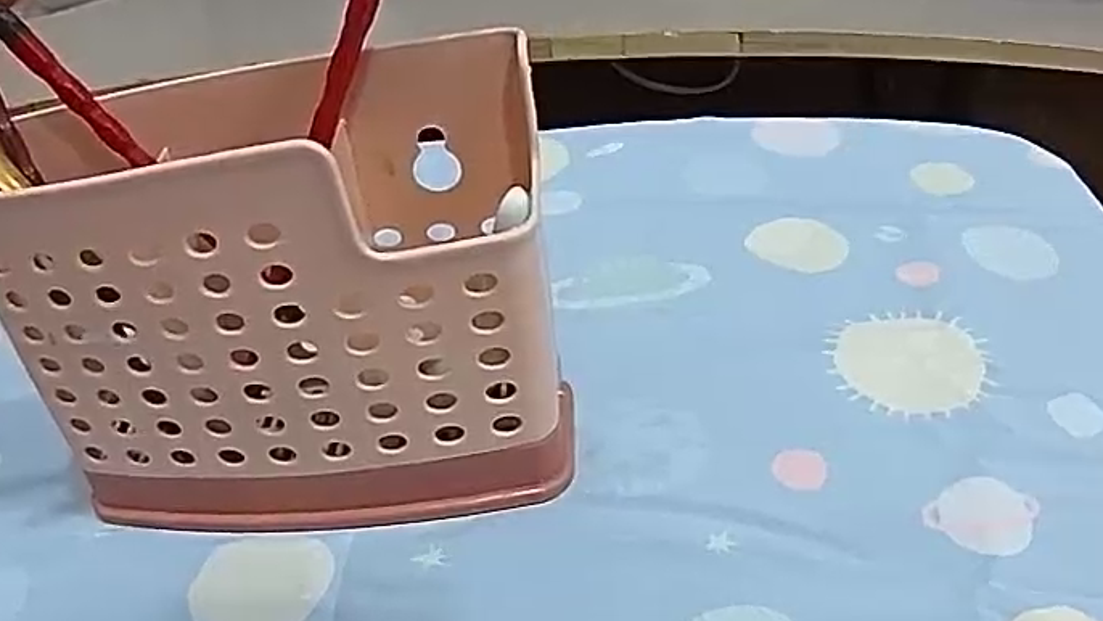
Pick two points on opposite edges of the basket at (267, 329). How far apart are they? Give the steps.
True size ≈ 15.8 cm
Edge pixels: (226, 71), (286, 527)
Size in pixels = √((286 − 226)² + (527 − 71)²) = 460 px
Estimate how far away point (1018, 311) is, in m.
0.378
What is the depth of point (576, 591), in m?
0.308
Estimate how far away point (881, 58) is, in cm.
57.9
